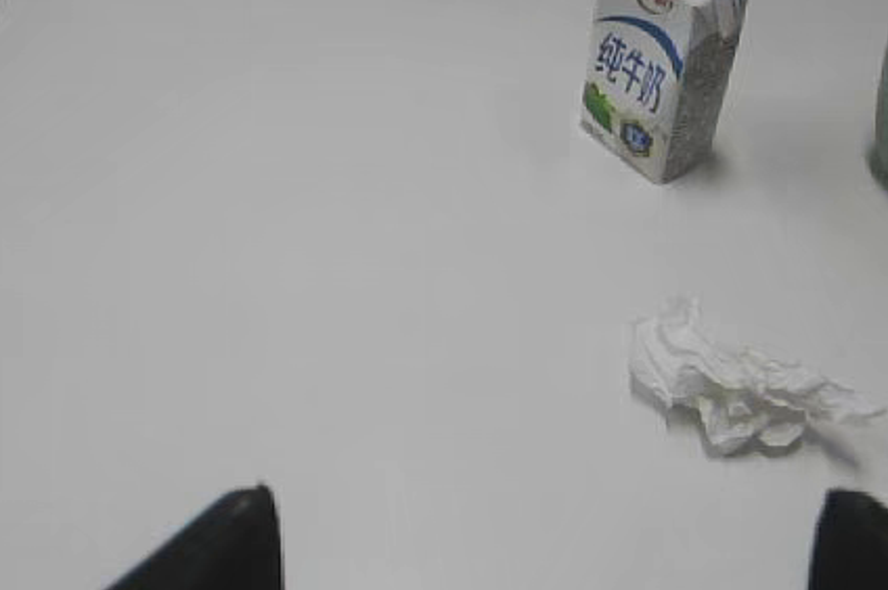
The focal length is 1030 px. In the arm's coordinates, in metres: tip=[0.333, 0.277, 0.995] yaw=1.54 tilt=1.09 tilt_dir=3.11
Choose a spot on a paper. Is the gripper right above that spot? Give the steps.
Paper: at (750, 396)
Where the gripper would land: below the picture
Error right in the picture ~ 0.086 m
Error up in the picture ~ 0.172 m
Picture right, in the arm's axes = (cos(yaw), sin(yaw)) = (cos(1.54), sin(1.54)) = (0.031, 1.000)
Picture up, in the arm's axes = (-sin(yaw), cos(yaw)) = (-1.000, 0.031)
Move = error right * picture right + error up * picture up = 0.086 * (0.031, 1.000) + 0.172 * (-1.000, 0.031) = (-0.169, 0.091) m
Goal = tip + move = (0.333, 0.277) + (-0.169, 0.091) = (0.164, 0.368) m
Distance to move = sqrt((-0.169)**2 + 0.091**2) = 0.192 m
Lined up (within 0.02 m)? 0.192 >= 0.02, so no
